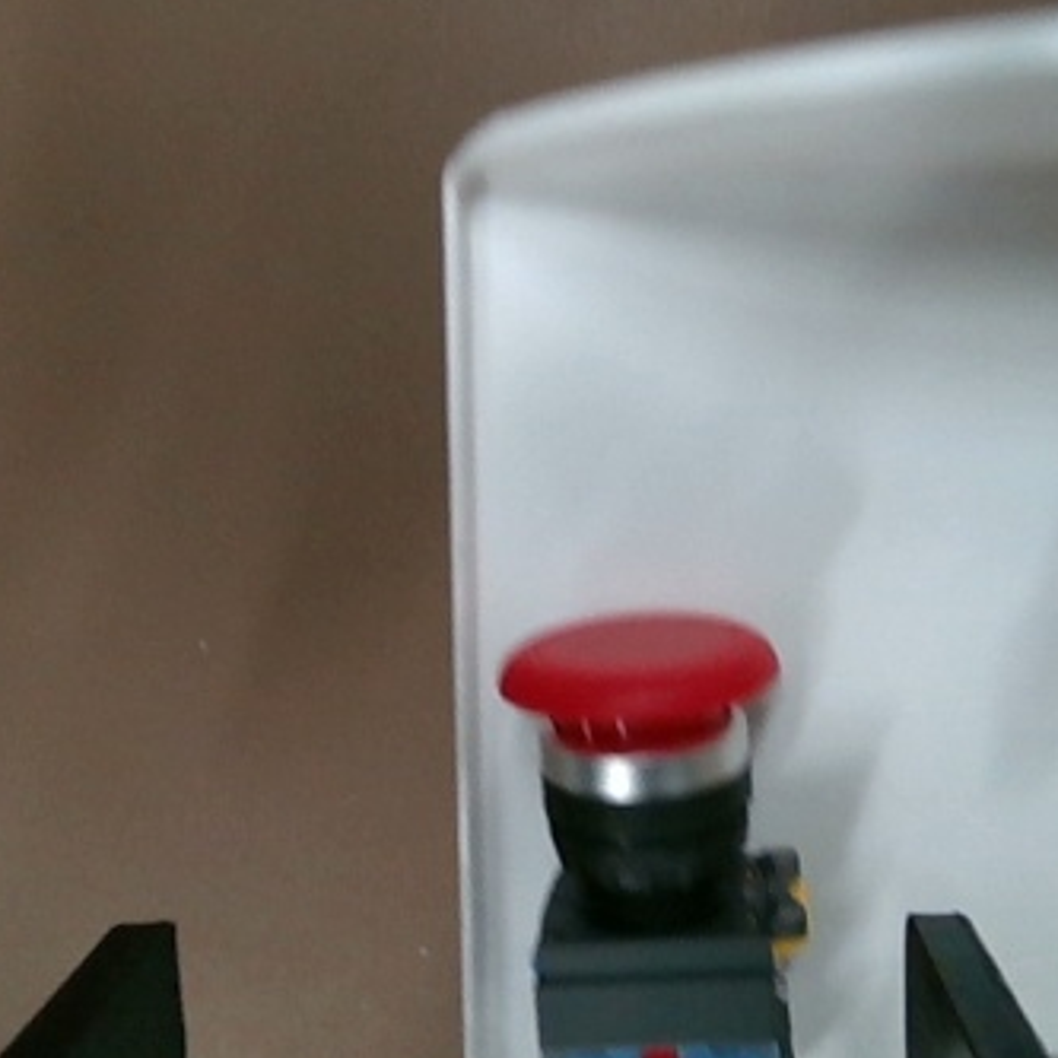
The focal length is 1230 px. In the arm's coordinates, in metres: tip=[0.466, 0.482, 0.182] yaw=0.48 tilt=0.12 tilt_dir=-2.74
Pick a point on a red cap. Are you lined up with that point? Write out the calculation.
Red cap: pixel (627, 678)
Spot straight below the gripper: (597, 790)
Error right in the picture ≈ 0.006 m
Error up in the picture ≈ 0.020 m
Picture right, in the arm's axes = (cos(yaw), sin(yaw)) = (cos(0.48), sin(0.48)) = (0.887, 0.462)
Picture up, in the arm's axes = (-sin(yaw), cos(yaw)) = (-0.462, 0.887)
Move = error right · picture right + error up · picture up = 0.006 · (0.887, 0.462) + 0.020 · (-0.462, 0.887) = (-0.004, 0.021) m
Target = tip + move = (0.466, 0.482) + (-0.004, 0.021) = (0.462, 0.503) m
Distance to move = √((-0.004)² + 0.021²) = 0.021 m
Lined up (within 0.02 m)? 0.021 ≥ 0.02, so no
